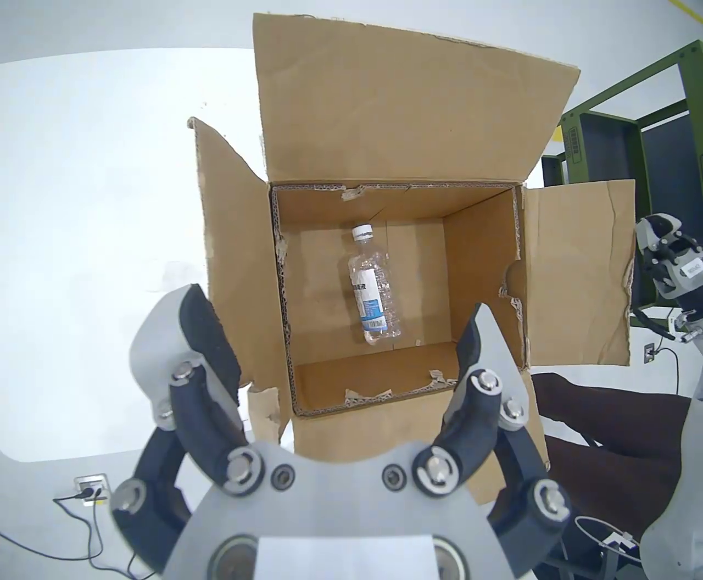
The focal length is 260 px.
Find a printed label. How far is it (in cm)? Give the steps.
Pixel: (364, 284)
Endpoints: (361, 271), (375, 330)
Size in pixels = √((375 − 361)² + (330 − 271)²) = 61 px
Real size ≈ 9.0 cm
Distance = focal length × real size ÷ size in pixels = 260 × 9.0 ÷ 61 = 38.4 cm
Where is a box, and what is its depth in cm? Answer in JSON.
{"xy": [418, 135], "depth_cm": 24.6}
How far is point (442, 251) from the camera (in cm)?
46.3
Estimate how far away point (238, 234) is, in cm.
17.1
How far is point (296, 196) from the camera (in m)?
0.278
